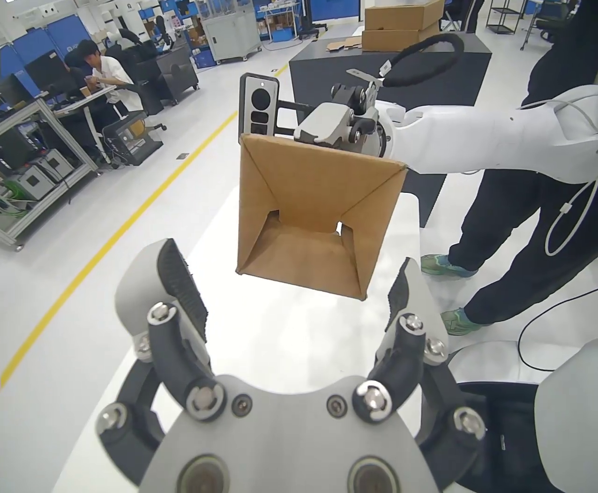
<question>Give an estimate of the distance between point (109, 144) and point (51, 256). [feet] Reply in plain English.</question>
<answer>The 3D distance between point (109, 144) and point (51, 256) comes to 4.4 ft.</answer>
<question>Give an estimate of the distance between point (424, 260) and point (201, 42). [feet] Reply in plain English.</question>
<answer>The 3D distance between point (424, 260) and point (201, 42) comes to 20.9 ft.</answer>
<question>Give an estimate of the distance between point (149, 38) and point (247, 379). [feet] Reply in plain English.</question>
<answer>The 3D distance between point (149, 38) and point (247, 379) comes to 16.0 ft.</answer>
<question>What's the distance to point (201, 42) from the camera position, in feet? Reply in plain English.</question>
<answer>The distance between the lens and point (201, 42) is 15.2 ft.</answer>
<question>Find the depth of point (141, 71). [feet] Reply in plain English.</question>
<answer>The image puts point (141, 71) at a depth of 10.0 ft.</answer>
